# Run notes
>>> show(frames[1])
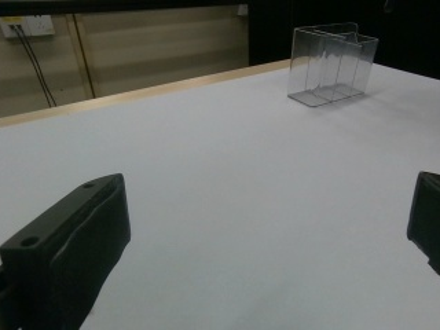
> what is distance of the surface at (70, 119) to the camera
0.393 meters
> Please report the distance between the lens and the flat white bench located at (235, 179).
0.288 meters
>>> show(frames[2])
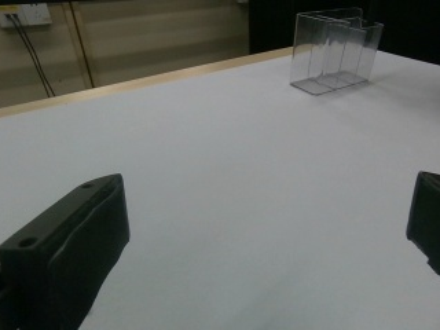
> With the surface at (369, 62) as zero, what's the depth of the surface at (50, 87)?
0.906 meters
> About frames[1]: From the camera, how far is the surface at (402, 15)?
0.936 meters
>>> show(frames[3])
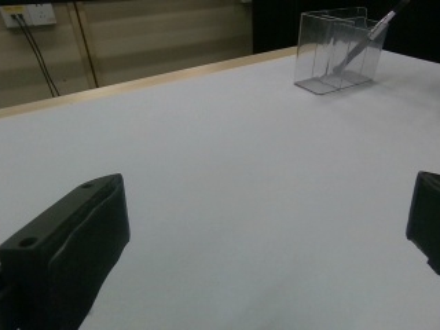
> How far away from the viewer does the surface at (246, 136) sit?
0.328 meters
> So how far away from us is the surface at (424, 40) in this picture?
0.892 meters
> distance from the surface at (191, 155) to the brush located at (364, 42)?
0.303 meters
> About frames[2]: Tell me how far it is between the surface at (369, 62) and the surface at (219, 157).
0.311 meters
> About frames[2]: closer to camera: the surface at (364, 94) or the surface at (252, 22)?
the surface at (364, 94)
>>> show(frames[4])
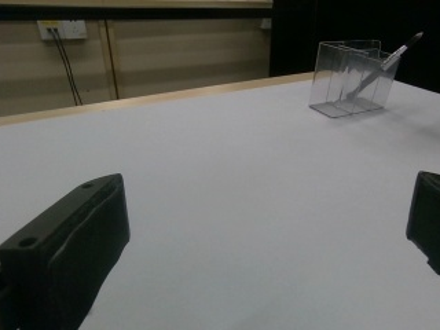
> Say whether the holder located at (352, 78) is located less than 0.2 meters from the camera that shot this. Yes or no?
no
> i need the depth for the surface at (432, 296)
0.192 meters
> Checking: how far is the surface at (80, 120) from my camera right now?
0.407 meters
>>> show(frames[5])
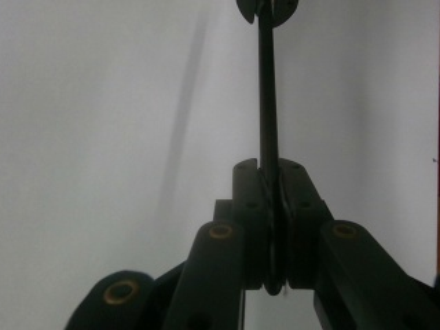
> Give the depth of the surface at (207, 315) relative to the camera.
0.049 meters
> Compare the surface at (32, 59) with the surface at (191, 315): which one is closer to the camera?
the surface at (191, 315)
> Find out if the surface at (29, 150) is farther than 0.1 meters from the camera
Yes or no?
yes
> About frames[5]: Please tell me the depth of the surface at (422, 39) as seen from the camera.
0.185 meters
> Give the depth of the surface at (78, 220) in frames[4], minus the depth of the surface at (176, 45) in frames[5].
-0.107 meters
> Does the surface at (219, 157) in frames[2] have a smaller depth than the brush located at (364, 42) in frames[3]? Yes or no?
yes
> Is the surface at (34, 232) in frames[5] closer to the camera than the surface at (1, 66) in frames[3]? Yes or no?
yes
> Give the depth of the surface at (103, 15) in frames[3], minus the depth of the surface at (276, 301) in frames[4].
1.163 meters
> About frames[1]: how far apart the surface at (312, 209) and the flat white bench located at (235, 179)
0.078 meters
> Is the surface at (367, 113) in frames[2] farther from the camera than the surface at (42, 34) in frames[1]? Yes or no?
no
